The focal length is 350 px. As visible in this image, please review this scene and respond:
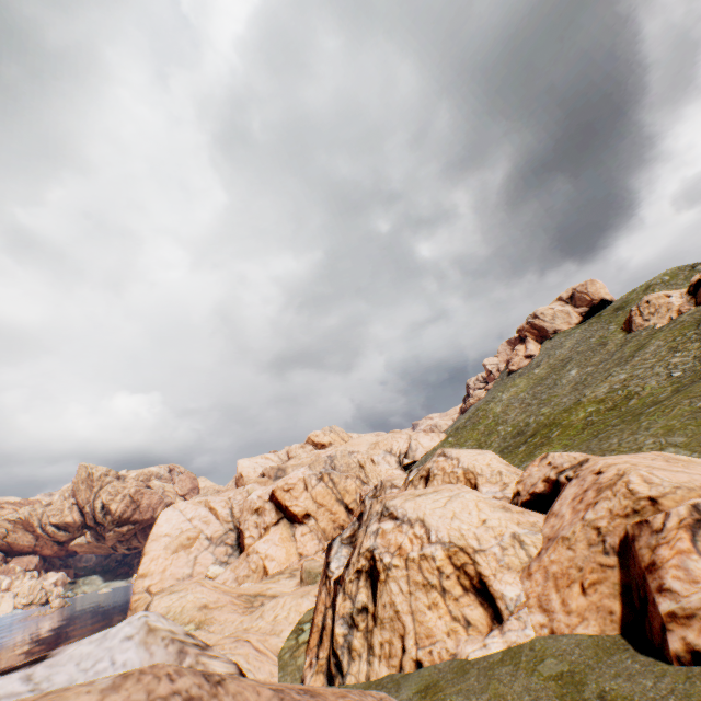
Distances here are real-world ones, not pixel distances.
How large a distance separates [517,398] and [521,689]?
247 ft

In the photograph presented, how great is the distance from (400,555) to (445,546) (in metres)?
2.18

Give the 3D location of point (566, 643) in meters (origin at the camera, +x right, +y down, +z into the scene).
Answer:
(6.09, 8.24, 9.86)

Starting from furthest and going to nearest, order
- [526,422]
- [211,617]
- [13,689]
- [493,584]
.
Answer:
[526,422] → [211,617] → [493,584] → [13,689]

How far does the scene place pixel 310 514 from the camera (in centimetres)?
6412

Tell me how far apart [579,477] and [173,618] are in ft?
99.5

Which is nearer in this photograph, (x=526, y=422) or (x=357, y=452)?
(x=526, y=422)

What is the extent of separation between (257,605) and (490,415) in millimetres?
61507

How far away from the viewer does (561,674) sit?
350 inches

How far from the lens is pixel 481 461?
29891mm

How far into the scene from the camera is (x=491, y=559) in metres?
13.9

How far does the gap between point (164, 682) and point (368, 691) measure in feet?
15.1

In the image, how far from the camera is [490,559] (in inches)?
547

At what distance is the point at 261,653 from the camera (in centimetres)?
1808

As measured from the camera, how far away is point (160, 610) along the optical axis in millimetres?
28141

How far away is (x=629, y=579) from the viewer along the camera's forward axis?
9.70m

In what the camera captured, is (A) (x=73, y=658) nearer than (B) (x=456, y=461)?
Yes

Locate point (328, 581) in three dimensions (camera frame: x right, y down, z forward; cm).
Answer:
(-120, 1227, 1866)

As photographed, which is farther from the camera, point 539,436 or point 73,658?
point 539,436

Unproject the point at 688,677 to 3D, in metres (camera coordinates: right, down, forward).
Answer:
(6.79, 6.57, 7.04)

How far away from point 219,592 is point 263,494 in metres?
41.4

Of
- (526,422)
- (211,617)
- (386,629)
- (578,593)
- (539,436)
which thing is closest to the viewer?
(578,593)

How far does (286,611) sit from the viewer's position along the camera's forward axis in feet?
70.3
